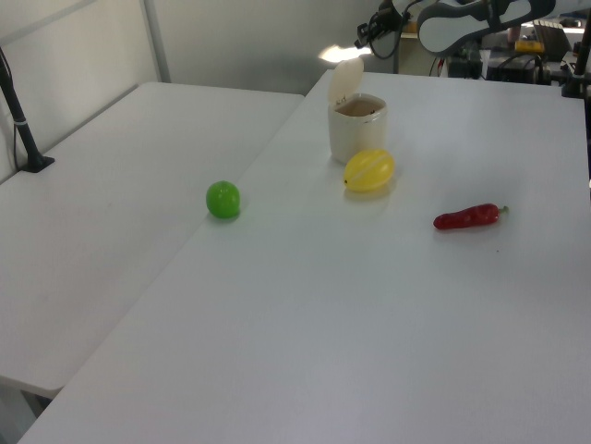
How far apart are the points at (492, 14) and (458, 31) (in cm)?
6.8
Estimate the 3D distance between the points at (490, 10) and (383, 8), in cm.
28.8
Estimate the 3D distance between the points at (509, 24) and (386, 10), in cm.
30.5
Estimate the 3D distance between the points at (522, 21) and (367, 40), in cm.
40.9
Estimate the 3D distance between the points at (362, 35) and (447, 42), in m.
0.253
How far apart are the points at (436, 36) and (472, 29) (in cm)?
6.7
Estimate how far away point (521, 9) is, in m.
0.963
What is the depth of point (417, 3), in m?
1.144
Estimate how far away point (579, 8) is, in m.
0.957
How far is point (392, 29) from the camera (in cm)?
123.4
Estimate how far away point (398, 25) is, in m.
1.220
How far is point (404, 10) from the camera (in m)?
1.173
